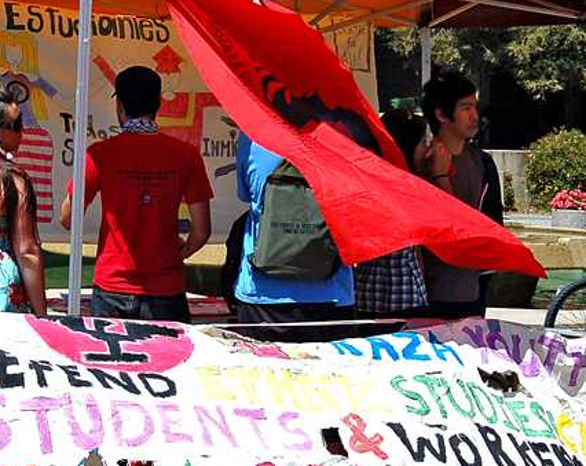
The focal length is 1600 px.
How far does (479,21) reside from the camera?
32.3ft

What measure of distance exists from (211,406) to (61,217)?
3571 millimetres

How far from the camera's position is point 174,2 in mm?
6053

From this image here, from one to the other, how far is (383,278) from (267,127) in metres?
0.86

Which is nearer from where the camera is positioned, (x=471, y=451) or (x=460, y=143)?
(x=471, y=451)

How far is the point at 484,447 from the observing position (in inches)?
207

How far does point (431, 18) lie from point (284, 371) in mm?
5047

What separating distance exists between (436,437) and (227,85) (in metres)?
1.59

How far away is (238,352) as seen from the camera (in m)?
5.20

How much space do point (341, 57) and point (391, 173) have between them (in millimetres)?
4566

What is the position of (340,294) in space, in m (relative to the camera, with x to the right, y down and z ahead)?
(0.18, 0.24, 6.19)

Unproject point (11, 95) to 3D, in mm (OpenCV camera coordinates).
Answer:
(-1650, -807, 9412)

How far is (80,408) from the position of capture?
4816mm

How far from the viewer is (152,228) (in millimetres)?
6569

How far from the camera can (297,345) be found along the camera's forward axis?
5.32 metres

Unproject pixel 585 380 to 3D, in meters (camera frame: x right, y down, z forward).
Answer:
(1.04, 0.52, 5.70)

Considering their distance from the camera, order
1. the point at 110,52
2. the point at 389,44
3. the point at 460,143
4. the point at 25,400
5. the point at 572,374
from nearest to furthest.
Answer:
the point at 25,400
the point at 572,374
the point at 460,143
the point at 110,52
the point at 389,44

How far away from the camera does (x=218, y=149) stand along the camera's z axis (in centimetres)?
1009

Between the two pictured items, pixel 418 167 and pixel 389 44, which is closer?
pixel 418 167

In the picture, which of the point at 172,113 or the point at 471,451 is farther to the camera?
the point at 172,113

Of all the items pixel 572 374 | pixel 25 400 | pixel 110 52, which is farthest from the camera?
pixel 110 52

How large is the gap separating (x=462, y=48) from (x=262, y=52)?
29.8 m

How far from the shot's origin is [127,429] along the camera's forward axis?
4835 mm
